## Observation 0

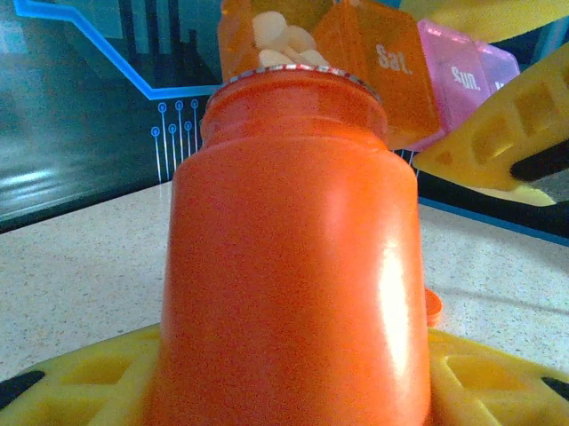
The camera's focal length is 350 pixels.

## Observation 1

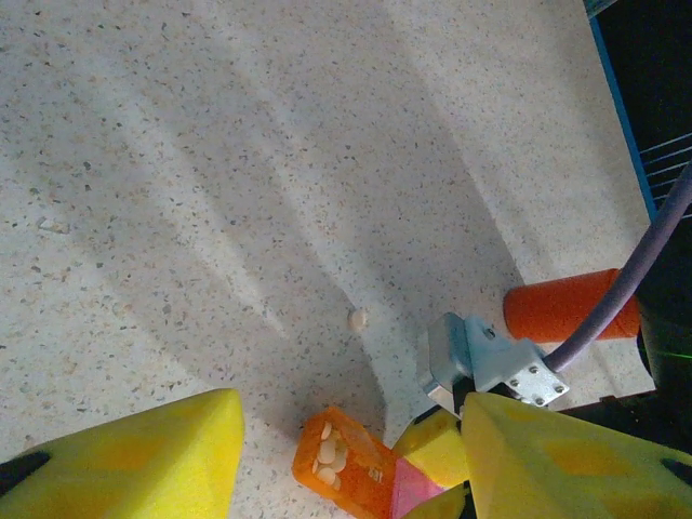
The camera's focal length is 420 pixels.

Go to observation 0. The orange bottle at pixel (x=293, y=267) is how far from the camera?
5 cm
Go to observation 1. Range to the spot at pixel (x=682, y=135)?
59 cm
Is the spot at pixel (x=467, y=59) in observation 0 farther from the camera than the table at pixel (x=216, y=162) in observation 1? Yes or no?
no
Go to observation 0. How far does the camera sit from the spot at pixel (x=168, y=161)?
64 cm
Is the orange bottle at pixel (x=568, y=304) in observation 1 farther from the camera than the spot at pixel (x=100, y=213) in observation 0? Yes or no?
no
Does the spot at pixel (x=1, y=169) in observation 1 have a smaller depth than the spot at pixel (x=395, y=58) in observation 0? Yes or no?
no
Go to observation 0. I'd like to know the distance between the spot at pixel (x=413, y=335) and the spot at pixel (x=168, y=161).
64 cm
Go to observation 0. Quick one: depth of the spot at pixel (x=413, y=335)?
6 cm
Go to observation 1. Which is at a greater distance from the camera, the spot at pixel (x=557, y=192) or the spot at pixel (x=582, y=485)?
the spot at pixel (x=557, y=192)
